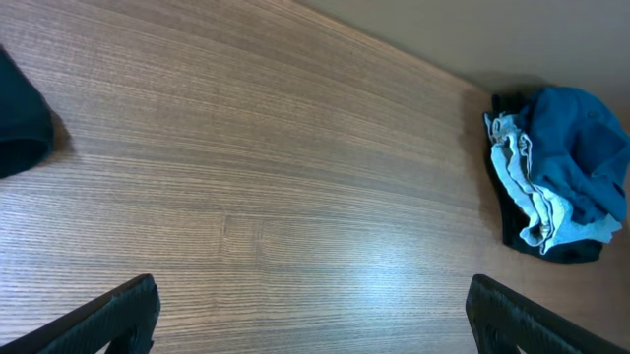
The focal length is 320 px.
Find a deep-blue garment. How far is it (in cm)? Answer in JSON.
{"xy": [578, 137], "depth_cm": 47.8}
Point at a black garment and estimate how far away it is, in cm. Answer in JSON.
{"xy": [25, 113], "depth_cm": 23.0}
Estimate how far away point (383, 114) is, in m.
0.43
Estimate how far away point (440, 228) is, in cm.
43.7
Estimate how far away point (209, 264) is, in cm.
28.3
